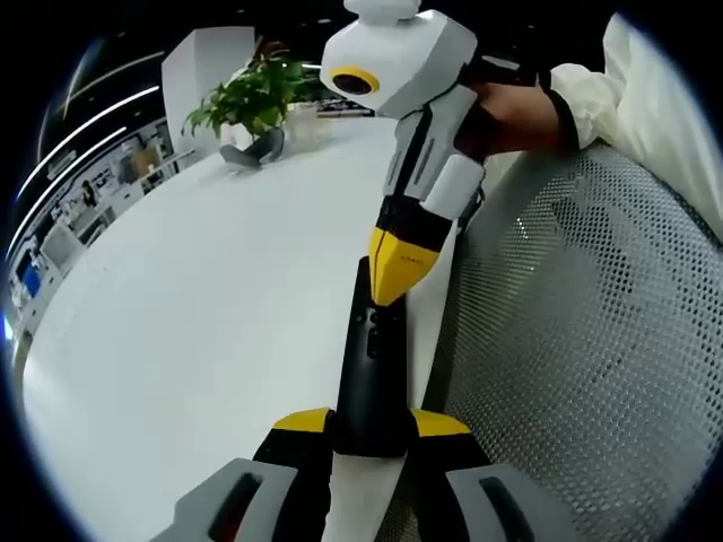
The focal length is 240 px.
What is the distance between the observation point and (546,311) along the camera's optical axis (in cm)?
10.8

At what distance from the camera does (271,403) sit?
12.6cm

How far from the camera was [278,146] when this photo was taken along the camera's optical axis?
0.489 metres

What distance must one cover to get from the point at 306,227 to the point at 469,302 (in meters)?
0.192

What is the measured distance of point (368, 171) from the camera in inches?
15.51

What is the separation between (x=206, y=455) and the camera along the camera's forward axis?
94 mm

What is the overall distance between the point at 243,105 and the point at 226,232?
441 millimetres

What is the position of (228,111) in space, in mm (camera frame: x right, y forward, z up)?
(-381, 406, 468)

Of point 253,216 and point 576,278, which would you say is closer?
point 576,278

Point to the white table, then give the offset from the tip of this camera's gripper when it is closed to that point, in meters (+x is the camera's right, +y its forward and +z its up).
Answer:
(203,317), offset (-0.147, 0.047, 0.025)

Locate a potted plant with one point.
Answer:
[254, 96]

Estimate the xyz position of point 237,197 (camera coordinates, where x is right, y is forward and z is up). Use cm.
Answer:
(-24.0, 34.9, 16.3)

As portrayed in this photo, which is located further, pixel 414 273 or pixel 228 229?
pixel 228 229

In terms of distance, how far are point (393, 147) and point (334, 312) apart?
532 mm

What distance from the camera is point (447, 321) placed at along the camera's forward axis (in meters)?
0.168

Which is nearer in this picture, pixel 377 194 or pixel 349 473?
pixel 349 473

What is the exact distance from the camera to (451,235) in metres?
0.233

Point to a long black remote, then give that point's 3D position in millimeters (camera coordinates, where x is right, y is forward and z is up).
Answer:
(372,367), at (-1, 128, -44)

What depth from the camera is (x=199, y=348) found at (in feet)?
0.492

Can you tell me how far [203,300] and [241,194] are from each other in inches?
10.18
